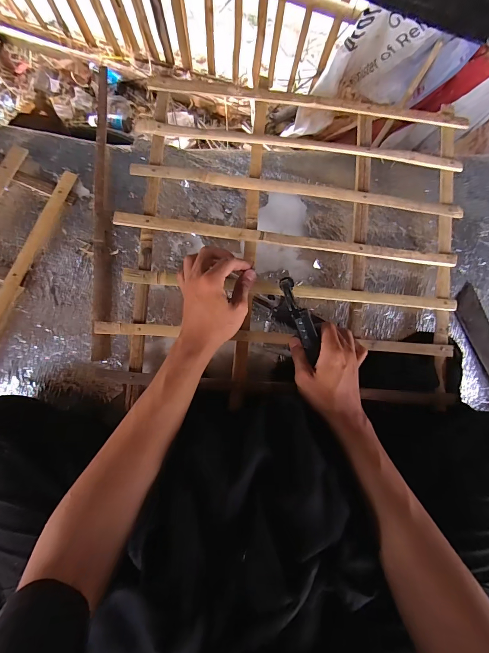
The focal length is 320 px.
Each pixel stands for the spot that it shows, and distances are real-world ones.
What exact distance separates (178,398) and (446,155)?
58.5 cm

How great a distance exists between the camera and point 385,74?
2.826ft

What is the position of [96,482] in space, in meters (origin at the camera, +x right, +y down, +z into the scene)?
(-0.141, 0.148, 0.306)

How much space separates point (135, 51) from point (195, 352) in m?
1.549

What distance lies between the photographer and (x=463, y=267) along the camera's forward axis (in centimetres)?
54.8

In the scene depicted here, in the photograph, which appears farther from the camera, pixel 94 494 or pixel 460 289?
pixel 460 289

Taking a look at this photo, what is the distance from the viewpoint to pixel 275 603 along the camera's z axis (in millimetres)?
303

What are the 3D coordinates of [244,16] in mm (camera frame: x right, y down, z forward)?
(1, -1221, 1273)

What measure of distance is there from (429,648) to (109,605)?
31.3cm

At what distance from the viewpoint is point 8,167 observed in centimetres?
51.8

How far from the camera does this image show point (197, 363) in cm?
39.0

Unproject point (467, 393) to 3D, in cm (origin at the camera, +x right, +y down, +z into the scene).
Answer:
(37.4, 11.3, 54.2)

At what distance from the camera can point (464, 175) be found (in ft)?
2.053

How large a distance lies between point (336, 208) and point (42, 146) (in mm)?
508

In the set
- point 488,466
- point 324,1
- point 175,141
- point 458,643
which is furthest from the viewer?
point 175,141

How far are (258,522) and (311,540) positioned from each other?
56 mm

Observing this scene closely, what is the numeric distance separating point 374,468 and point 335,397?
8.8cm

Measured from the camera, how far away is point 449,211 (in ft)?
1.724

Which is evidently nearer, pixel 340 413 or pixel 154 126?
pixel 340 413

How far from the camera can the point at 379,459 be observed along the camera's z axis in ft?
1.217

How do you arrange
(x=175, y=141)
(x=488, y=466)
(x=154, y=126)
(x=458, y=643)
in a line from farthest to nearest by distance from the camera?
(x=175, y=141) → (x=154, y=126) → (x=488, y=466) → (x=458, y=643)

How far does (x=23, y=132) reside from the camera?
1.818ft
